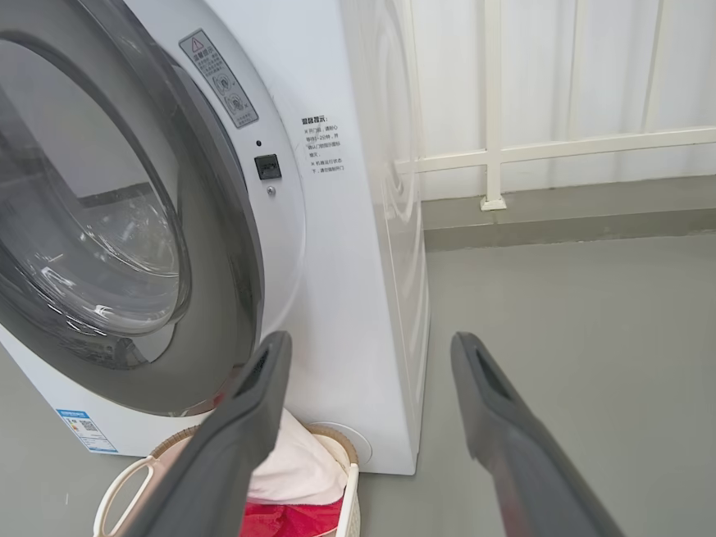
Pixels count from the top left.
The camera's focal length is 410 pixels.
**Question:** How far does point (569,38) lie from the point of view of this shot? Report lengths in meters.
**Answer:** 1.152 m

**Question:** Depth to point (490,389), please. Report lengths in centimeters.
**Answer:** 8.7 cm

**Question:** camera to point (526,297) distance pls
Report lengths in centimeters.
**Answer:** 98.8 cm

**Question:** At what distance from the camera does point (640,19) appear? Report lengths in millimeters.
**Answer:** 1093 mm

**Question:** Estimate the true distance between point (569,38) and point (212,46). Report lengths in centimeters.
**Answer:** 114.4 cm

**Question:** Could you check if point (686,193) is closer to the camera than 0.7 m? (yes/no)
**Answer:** no

